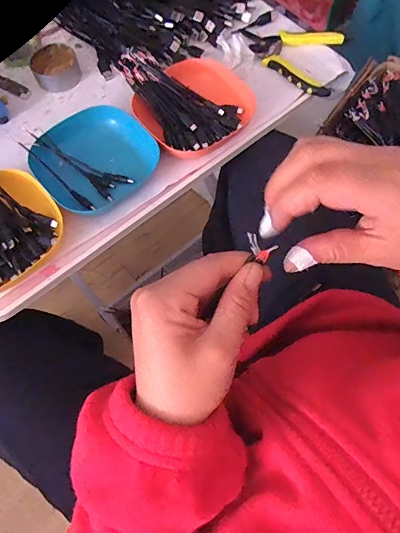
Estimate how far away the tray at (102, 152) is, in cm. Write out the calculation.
Edge pixels: (51, 196), (138, 122)
Physical size ≈ 14.0 cm
Size in the image = √((138 − 51)² + (196 − 122)²) = 114 px
Focal length ≈ 390 px
Depth = focal length × physical size / size in the image = 390 × 14.0 / 114 = 47.9 cm
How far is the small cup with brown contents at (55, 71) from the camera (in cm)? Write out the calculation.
Edge pixels: (45, 45), (66, 91)
Physical size ≈ 7.0 cm
Size in the image = √((66 − 45)² + (91 − 45)²) = 51 px
Depth = focal length × physical size / size in the image = 390 × 7.0 / 51 = 53.5 cm
